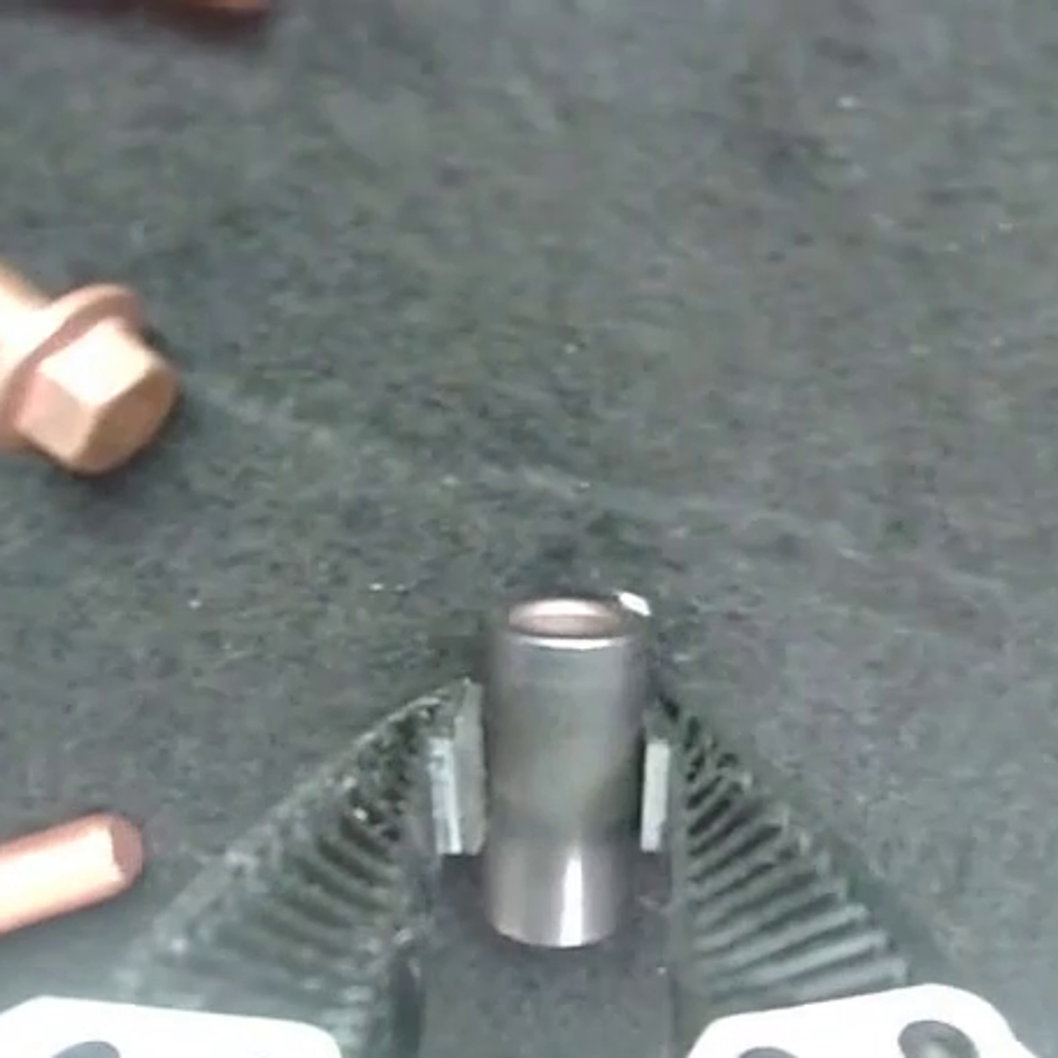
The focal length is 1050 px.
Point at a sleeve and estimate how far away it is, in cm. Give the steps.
Pixel: (566, 675)
Edge pixels: (566, 598), (566, 945)
Apparent size = 945 - 598 = 347 px
Physical size ≈ 3.9 cm
Distance from the camera = focal length * physical size / apparent size = 1050 * 3.9 / 347 = 11.8 cm
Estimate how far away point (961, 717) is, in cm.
12.9
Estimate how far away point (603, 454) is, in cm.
12.7
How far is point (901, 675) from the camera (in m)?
0.129
